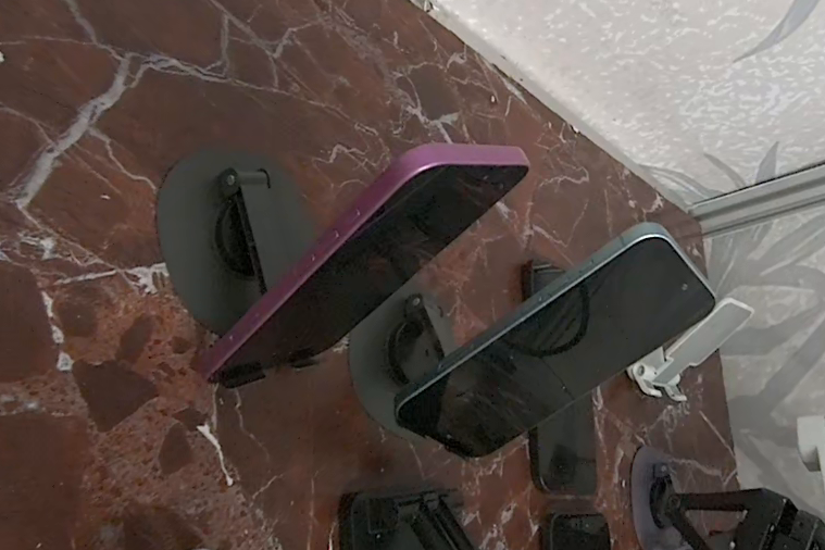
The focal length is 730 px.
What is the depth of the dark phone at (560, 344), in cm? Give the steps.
Physical size ≈ 14.5 cm
Opposite edges: (424, 435), (688, 260)
Size in pixels = √((688 − 424)² + (435 − 260)²) = 317 px
Depth = focal length × physical size ÷ size in pixels = 730 × 14.5 ÷ 317 = 33.4 cm
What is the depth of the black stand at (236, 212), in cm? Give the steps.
Physical size ≈ 7.2 cm
Opposite edges: (171, 278), (281, 168)
Size in pixels = √((281 − 171)² + (278 − 168)²) = 156 px
Depth = focal length × physical size ÷ size in pixels = 730 × 7.2 ÷ 156 = 33.7 cm
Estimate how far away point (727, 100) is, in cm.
69.6
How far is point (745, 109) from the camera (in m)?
0.712
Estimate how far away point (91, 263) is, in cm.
28.1
